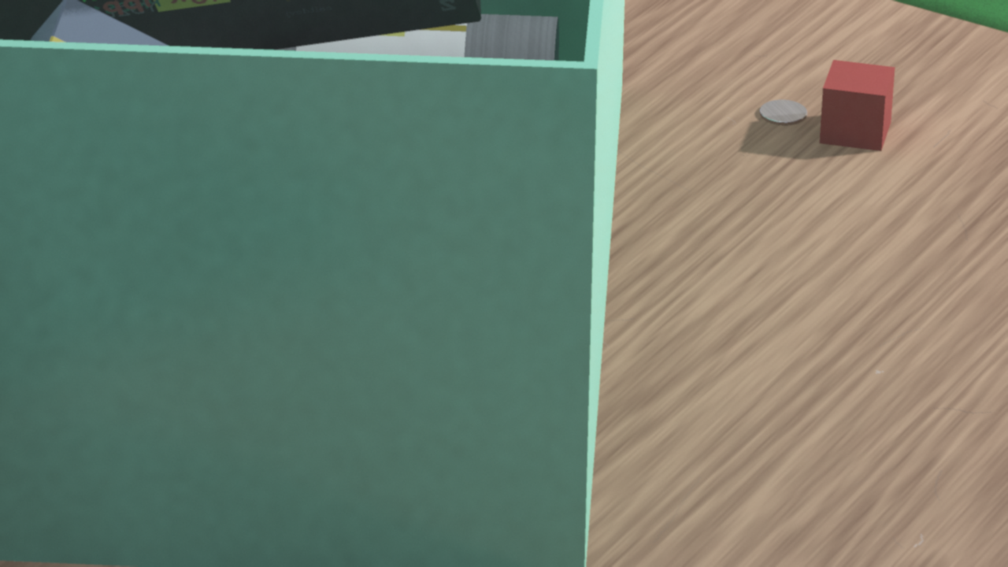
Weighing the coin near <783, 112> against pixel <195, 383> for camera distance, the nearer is pixel <195, 383>.
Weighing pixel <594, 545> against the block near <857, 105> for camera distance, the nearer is pixel <594, 545>.
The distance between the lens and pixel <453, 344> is 1.3 m.
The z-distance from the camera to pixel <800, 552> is 1.4 m.
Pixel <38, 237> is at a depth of 1.3 m.
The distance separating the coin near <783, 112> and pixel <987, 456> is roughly 0.3 m.
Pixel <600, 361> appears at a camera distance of 1.5 m.
